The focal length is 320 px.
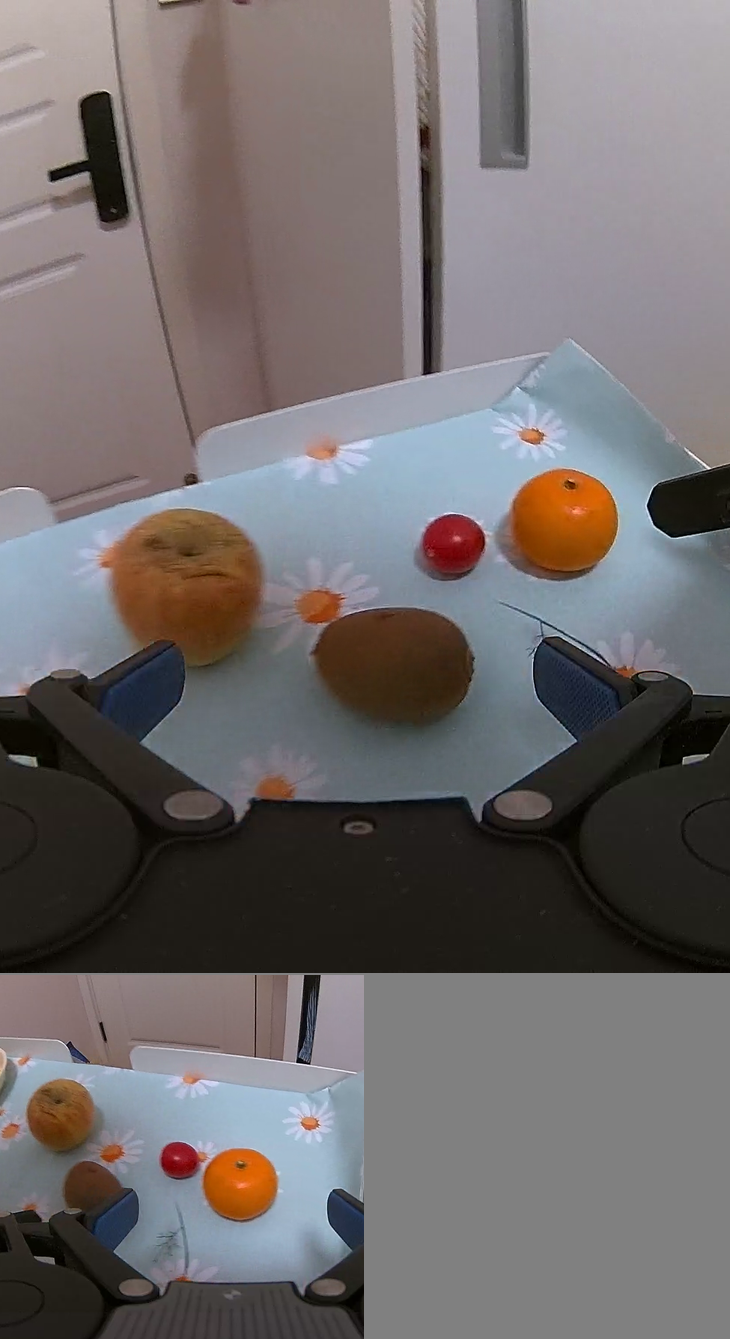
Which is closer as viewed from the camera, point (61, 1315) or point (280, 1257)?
point (61, 1315)

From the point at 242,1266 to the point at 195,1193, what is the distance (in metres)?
0.08

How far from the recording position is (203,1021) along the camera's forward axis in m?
1.27

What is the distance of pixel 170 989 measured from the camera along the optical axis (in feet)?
3.96

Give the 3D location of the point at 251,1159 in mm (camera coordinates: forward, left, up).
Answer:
(241, -51, -2)

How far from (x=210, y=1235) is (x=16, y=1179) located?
21.2 cm

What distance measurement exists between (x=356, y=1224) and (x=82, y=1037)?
1593 millimetres

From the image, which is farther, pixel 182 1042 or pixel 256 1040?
pixel 182 1042

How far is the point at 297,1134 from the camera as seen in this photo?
303 mm

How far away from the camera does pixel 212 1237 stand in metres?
0.25

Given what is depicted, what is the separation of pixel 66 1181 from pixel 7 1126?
0.566 feet

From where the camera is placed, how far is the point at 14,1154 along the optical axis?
0.34m

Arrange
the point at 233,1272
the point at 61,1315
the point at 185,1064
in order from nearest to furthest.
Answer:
the point at 61,1315 → the point at 233,1272 → the point at 185,1064

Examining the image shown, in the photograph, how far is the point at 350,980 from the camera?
0.28 m

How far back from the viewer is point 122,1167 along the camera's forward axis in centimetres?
31.1

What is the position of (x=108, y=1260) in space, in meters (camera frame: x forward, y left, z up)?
(0.072, 0.017, -0.024)

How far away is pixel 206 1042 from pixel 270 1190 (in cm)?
123.1

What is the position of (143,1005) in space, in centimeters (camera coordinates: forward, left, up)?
(131.3, 18.5, 65.0)

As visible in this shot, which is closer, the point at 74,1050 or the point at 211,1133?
the point at 211,1133

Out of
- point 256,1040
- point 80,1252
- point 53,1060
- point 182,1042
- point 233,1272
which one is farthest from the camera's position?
point 182,1042

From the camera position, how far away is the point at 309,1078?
1.044 feet

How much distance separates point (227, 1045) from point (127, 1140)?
1118 millimetres

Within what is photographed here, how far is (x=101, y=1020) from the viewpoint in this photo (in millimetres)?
1459
